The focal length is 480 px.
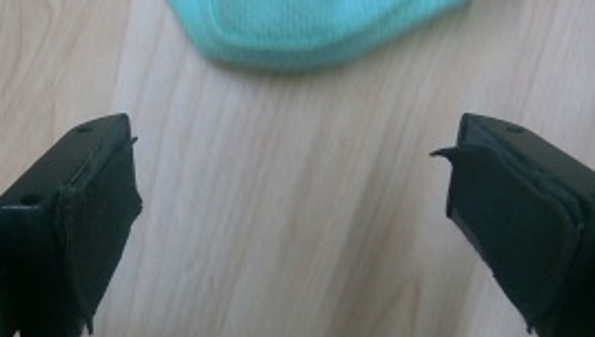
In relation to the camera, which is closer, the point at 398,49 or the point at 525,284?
the point at 525,284

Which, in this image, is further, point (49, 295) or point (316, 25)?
point (316, 25)

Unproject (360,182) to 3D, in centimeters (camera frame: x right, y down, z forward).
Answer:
(1.9, 0.4, 15.3)

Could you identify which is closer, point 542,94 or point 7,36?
point 542,94

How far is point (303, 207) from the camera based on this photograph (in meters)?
0.154

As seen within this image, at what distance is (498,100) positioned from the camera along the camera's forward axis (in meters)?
0.151

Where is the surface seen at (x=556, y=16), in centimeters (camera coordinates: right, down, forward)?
(7.9, -4.7, 15.1)

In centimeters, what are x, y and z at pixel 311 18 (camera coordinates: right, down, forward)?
(0.4, -4.1, 13.1)

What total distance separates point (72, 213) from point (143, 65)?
10.5 cm

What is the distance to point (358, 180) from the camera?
0.153m

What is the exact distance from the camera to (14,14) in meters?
0.175

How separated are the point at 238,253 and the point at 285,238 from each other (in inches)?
0.63

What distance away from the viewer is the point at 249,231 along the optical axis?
155 mm

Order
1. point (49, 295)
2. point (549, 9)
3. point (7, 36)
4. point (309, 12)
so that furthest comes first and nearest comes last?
point (7, 36) > point (549, 9) > point (309, 12) > point (49, 295)

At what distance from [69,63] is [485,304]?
0.160 meters

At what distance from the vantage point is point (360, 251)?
151 millimetres

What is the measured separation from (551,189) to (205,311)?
111 mm

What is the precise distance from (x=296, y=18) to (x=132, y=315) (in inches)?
4.27

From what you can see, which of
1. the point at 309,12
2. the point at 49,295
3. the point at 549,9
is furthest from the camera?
the point at 549,9

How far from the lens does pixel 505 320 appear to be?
14.4 centimetres

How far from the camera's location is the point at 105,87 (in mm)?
167

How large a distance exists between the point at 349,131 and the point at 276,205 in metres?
0.033

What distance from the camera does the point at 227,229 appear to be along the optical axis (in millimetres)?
156
